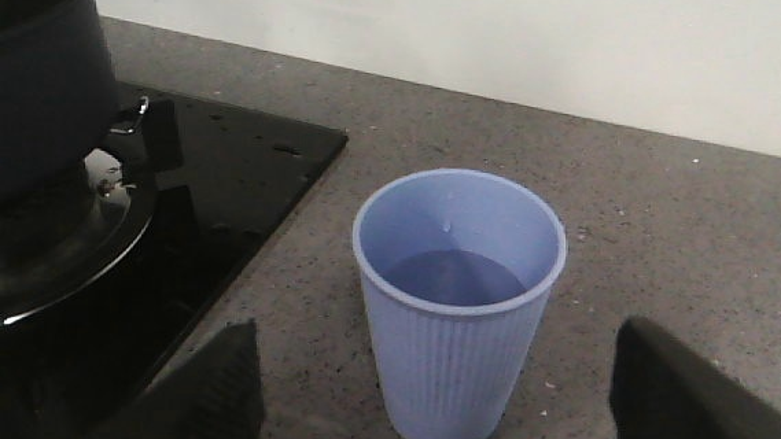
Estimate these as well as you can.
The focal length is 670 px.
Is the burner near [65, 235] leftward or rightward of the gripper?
Left

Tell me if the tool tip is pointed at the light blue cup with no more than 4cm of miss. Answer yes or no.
No

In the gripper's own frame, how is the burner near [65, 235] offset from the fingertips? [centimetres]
20.7cm to the left, 8.6cm down, 24.7cm forward

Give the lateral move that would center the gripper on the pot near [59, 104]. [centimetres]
18.4cm to the left

